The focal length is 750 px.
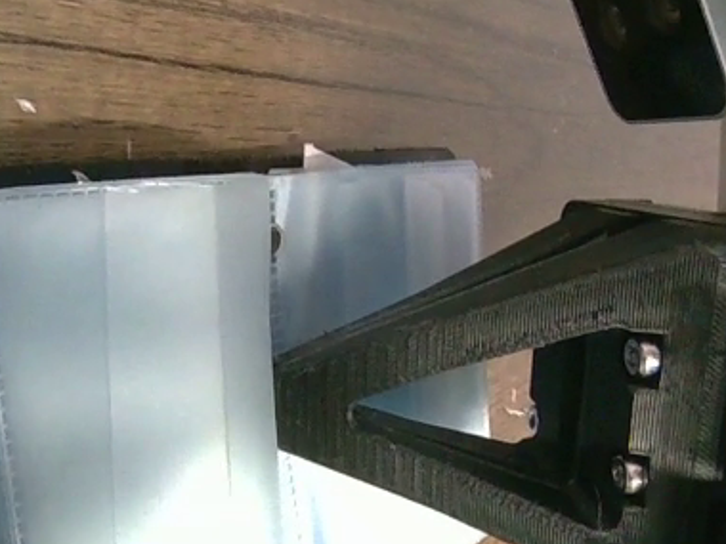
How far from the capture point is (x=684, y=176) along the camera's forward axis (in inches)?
17.79

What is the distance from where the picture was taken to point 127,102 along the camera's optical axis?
0.391ft

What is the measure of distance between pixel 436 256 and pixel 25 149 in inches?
3.82

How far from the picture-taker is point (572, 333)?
12.5 cm

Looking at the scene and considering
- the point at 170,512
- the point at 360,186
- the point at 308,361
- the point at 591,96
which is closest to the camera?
the point at 170,512

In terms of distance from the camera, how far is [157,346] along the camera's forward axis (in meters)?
0.111

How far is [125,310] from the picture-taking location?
106 mm

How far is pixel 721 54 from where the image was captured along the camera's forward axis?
12.9cm

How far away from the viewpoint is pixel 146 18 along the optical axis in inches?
4.84

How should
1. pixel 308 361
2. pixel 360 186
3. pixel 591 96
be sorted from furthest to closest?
pixel 591 96 → pixel 360 186 → pixel 308 361

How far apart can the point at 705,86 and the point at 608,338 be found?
4.6cm

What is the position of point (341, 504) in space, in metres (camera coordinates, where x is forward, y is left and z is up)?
(0.154, 0.005, -0.049)

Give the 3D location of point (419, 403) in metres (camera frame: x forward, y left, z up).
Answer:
(0.164, -0.012, -0.029)

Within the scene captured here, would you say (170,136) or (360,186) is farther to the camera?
(360,186)

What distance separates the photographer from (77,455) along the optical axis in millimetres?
99

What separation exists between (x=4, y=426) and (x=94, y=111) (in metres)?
0.051

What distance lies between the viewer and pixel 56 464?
96 mm

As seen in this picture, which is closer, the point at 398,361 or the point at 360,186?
the point at 398,361

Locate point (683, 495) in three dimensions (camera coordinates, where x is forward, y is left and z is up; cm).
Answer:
(12.5, -5.2, -3.7)

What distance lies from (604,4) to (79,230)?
0.110 metres

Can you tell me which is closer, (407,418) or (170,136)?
(170,136)

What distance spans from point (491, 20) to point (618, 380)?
14.0 cm

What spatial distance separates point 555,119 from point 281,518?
19.3cm
